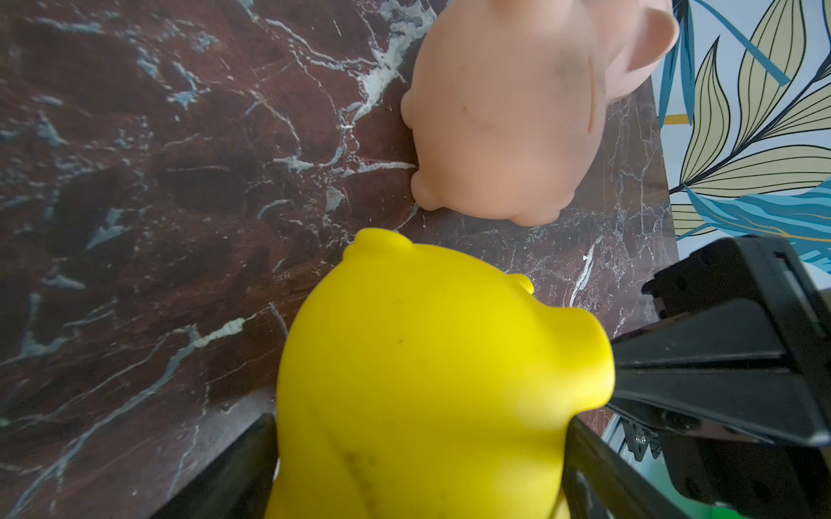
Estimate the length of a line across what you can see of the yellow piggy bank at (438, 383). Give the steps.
True size ≈ 9.2 cm
Endpoints: (279, 370), (609, 398)
Size in pixels = √((609 − 279)² + (398 − 370)²) = 331 px
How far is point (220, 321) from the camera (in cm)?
13.4
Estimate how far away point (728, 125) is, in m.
0.496
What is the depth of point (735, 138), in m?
0.495
